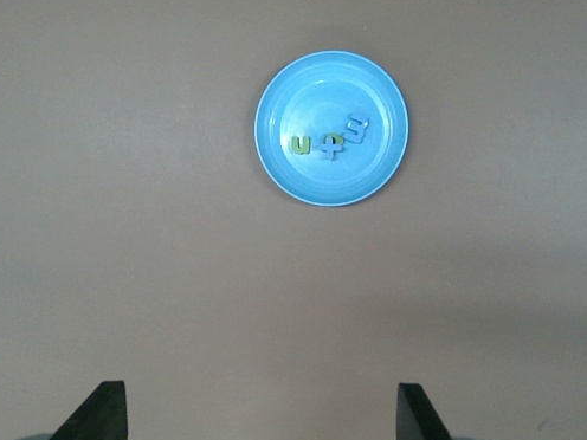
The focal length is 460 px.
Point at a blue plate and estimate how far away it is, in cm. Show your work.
Location: (331, 112)
Opposite edges: (331, 51), (331, 205)
Size in the image = 205 − 51 = 154 px
True size ≈ 19.9 cm
Depth = focal length × true size / size in the image = 460 × 19.9 / 154 = 59.4 cm
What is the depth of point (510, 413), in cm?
64.4
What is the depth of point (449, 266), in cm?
62.9
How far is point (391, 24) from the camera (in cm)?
60.2
